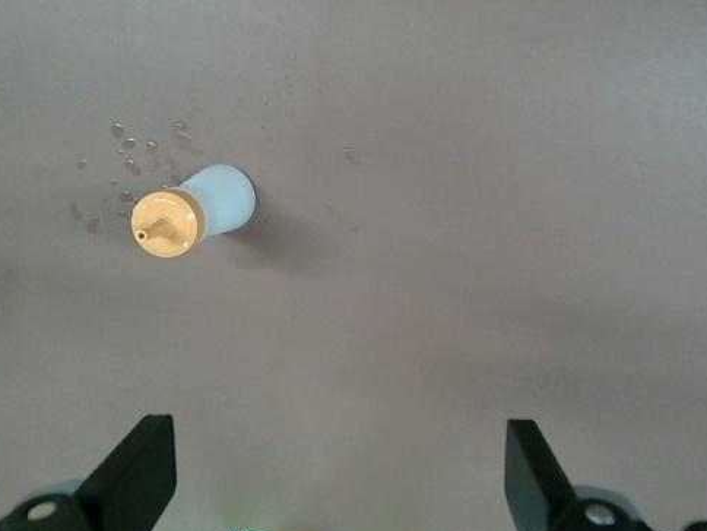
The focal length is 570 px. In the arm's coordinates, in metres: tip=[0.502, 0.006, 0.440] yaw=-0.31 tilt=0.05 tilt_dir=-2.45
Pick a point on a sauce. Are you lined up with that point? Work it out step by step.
Sauce: pixel (196, 212)
Going straight down, the gripper lands at: (378, 216)
Gap right in the picture ~ -0.140 m
Gap up in the picture ~ 0.025 m
Picture right, in the arm's axes = (cos(yaw), sin(yaw)) = (cos(-0.31), sin(-0.31)) = (0.952, -0.305)
Picture up, in the arm's axes = (-sin(yaw), cos(yaw)) = (0.305, 0.952)
Move = gap right * picture right + gap up * picture up = -0.140 * (0.952, -0.305) + 0.025 * (0.305, 0.952) = (-0.126, 0.067) m
Target = tip + move = (0.502, 0.006) + (-0.126, 0.067) = (0.376, 0.073) m
Length of the move = sqrt((-0.126)**2 + 0.067**2) = 0.143 m
Lined up (within 0.02 m)? 0.143 >= 0.02, so no
